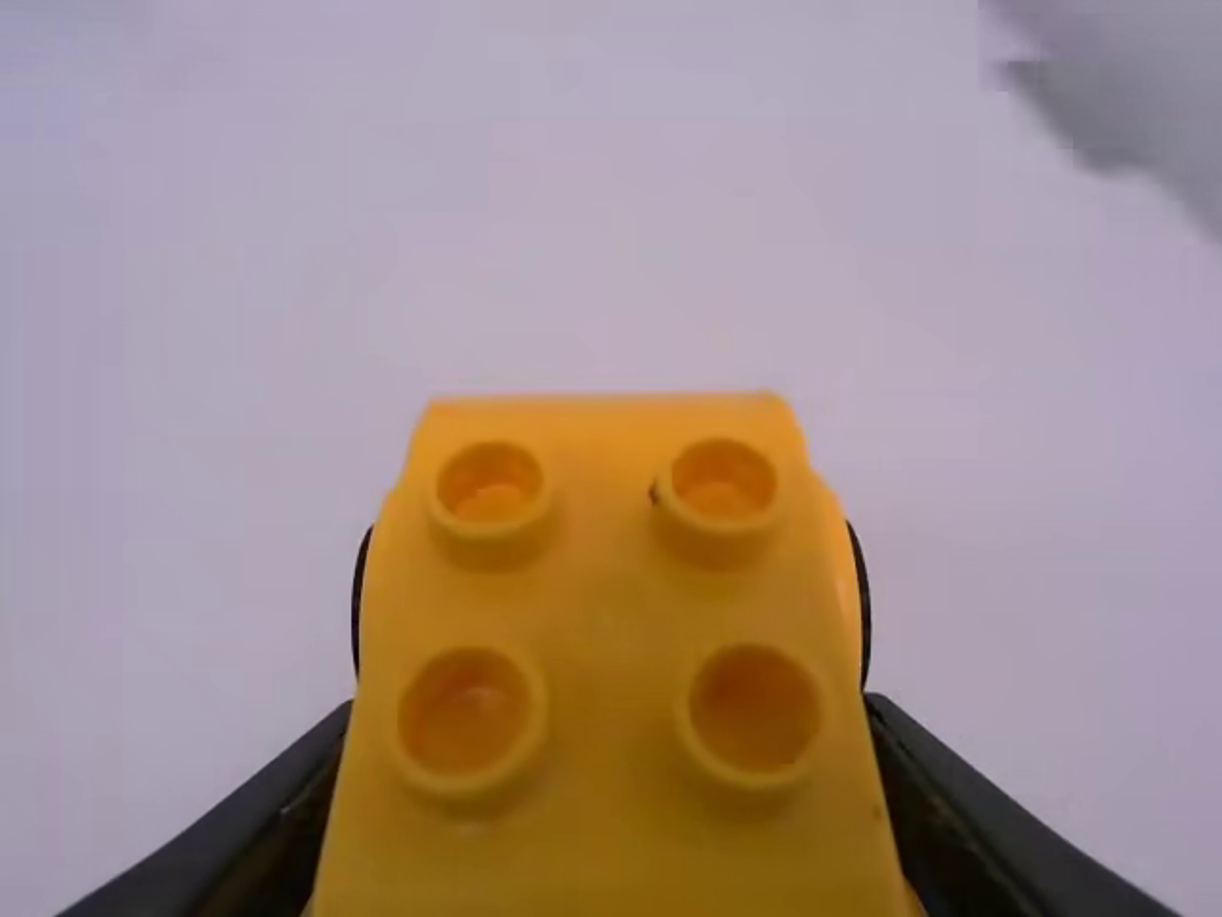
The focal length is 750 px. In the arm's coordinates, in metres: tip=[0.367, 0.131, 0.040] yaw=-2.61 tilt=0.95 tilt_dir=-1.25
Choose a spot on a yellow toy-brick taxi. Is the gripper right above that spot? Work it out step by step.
Yellow toy-brick taxi: at (611, 633)
Spot straight below the gripper: (618, 742)
Gap right in the image ≈ -0.011 m
Gap up in the image ≈ 0.004 m
Image right, in the arm's axes = (cos(yaw), sin(yaw)) = (cos(-2.61), sin(-2.61)) = (-0.862, -0.507)
Image up, in the arm's axes = (-sin(yaw), cos(yaw)) = (0.507, -0.862)
Move = gap right × image right + gap up × image up = -0.011 × (-0.862, -0.507) + 0.004 × (0.507, -0.862) = (0.012, 0.002) m
New position = tip + move = (0.367, 0.131) + (0.012, 0.002) = (0.379, 0.133) m
Length of the move = √(0.012² + 0.002²) = 0.012 m
Lined up (within 0.02 m)? 0.012 < 0.02, so yes
